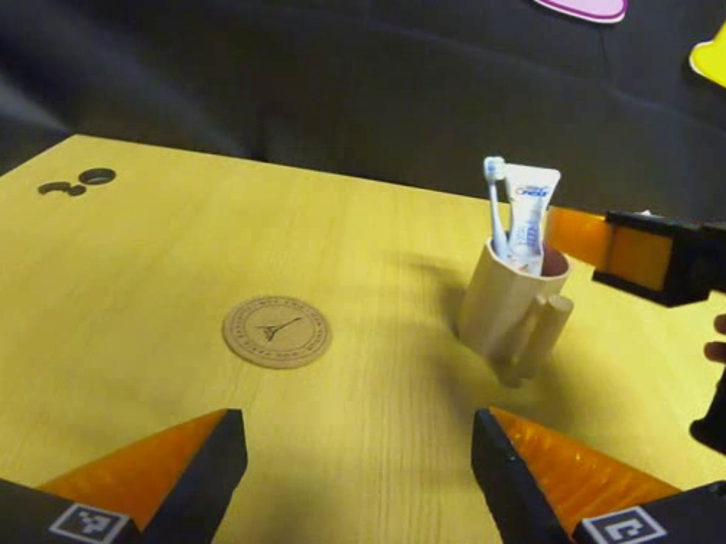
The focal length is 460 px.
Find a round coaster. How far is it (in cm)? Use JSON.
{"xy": [273, 325], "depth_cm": 38.4}
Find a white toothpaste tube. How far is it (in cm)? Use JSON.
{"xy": [530, 181], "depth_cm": 38.2}
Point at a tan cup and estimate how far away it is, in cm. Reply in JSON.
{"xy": [511, 318], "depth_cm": 36.3}
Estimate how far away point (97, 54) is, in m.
0.564
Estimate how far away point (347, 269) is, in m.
0.484
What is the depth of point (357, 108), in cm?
61.9
